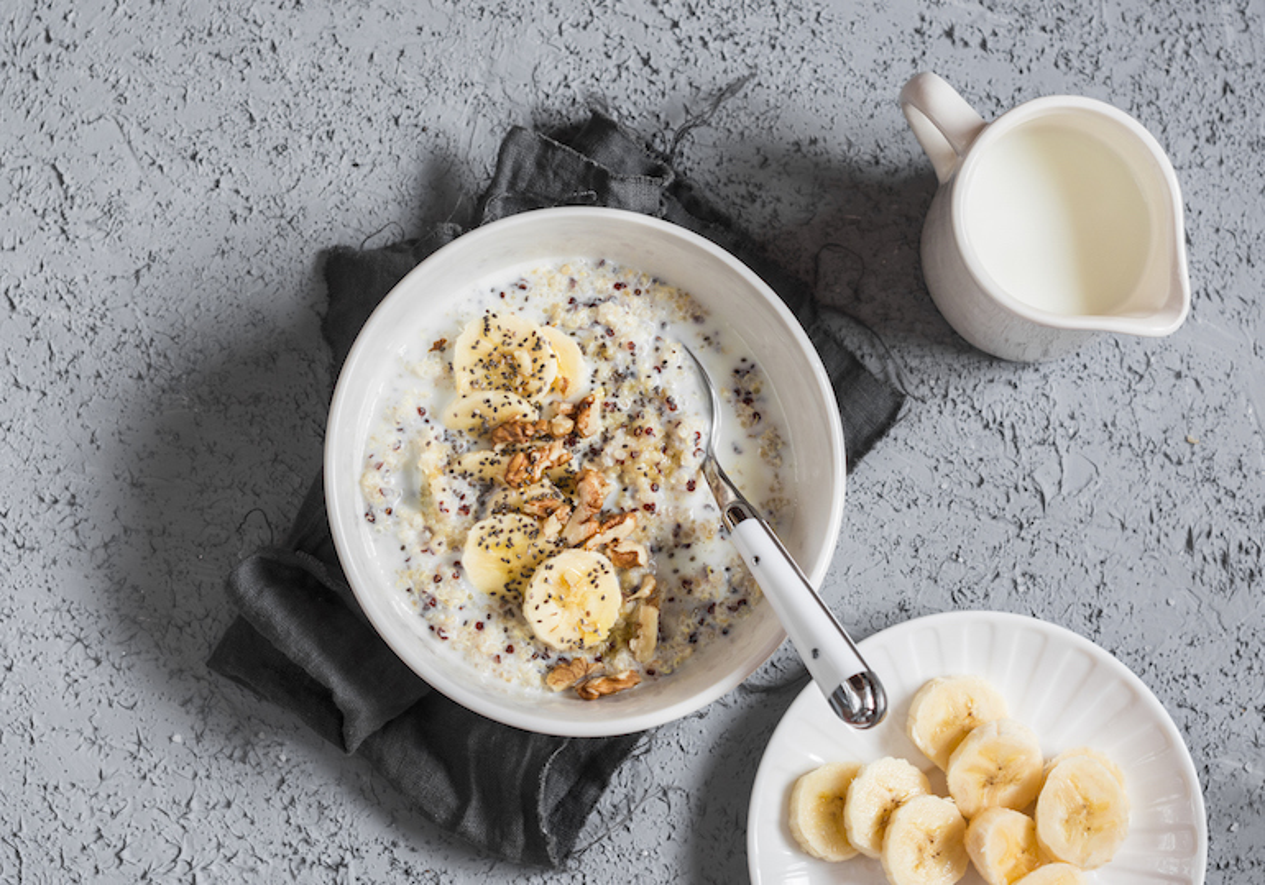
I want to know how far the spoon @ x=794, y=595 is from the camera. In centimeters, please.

Maybe 39.8 cm.

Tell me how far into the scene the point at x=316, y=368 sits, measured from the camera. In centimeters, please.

It's 47.2 cm away.

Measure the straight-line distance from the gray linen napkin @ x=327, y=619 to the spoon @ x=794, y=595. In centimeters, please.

Close to 15.5 cm.

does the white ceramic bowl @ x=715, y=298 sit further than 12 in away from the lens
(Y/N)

Y

